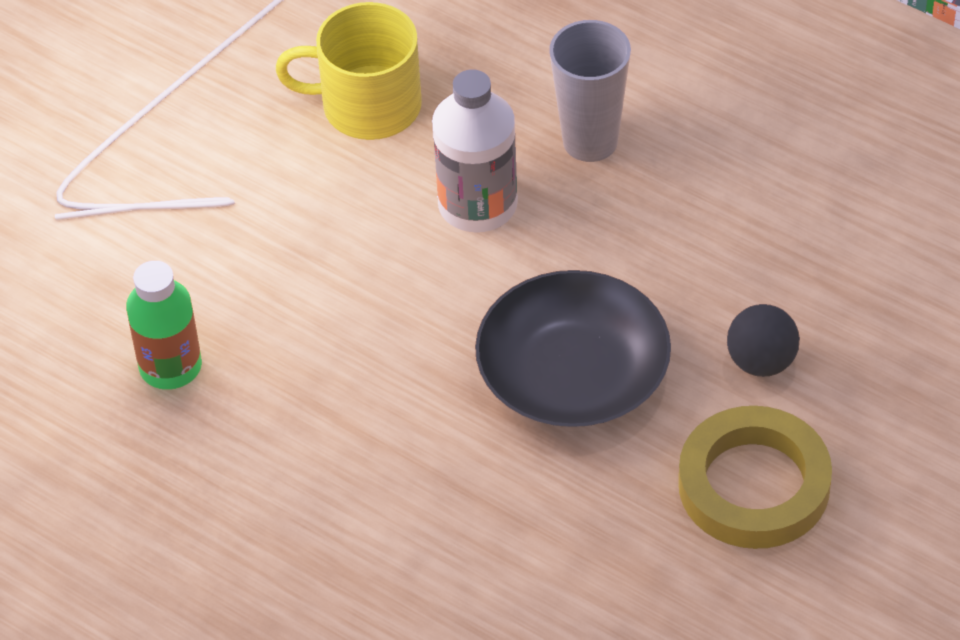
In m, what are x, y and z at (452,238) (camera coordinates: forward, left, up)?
(2.405, 0.022, 0.067)

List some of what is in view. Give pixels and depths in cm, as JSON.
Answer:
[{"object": "mug", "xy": [363, 70], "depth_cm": 251.5}]

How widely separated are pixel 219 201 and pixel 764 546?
1.808 ft

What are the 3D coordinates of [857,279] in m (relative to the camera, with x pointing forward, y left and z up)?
(2.365, -0.303, 0.033)

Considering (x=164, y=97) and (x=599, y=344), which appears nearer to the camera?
(x=599, y=344)

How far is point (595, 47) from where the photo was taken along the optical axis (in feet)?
7.913

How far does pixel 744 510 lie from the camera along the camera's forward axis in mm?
2205

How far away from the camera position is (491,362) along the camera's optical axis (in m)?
2.304

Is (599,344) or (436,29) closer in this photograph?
(599,344)

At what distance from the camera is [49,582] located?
2.215 m

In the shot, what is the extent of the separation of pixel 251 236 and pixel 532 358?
0.869ft

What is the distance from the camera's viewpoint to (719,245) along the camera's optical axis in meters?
2.391

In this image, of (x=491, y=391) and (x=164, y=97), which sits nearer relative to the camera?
(x=491, y=391)

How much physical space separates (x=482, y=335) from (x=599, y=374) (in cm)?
9.7

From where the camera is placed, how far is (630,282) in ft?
7.779

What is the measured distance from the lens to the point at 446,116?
2331 mm

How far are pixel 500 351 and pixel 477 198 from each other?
136 mm

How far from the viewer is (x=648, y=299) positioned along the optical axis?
7.620ft
